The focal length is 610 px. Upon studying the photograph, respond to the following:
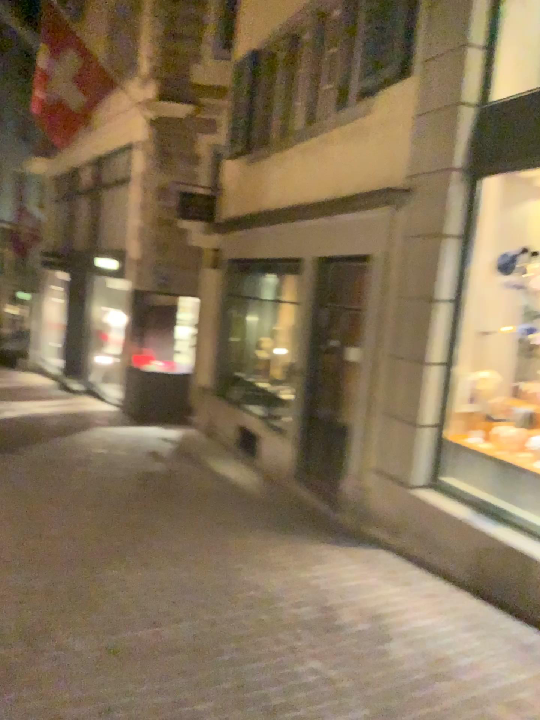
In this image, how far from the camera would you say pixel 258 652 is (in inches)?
122

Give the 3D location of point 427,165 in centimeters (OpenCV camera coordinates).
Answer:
(120, -141, 459)

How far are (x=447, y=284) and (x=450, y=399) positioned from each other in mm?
867

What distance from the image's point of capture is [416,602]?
377 centimetres

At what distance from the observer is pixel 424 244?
4.61m

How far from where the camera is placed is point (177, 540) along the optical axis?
15.1 ft

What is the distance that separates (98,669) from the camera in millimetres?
2865

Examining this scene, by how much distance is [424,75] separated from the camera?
15.1 ft

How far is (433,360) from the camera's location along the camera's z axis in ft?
14.9

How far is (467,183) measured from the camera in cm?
439

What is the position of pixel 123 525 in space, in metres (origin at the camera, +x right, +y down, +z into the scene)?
(-1.16, 1.39, 4.84)

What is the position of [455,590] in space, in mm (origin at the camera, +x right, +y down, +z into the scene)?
(1225, 1565, 3980)

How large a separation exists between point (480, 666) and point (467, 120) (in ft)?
11.5

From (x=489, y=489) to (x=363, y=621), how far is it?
4.76 ft

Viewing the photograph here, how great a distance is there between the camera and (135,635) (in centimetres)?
319

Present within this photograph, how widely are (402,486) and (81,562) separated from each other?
241 centimetres

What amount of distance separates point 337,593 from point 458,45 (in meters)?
3.89

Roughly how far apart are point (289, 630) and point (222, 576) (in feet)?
2.55
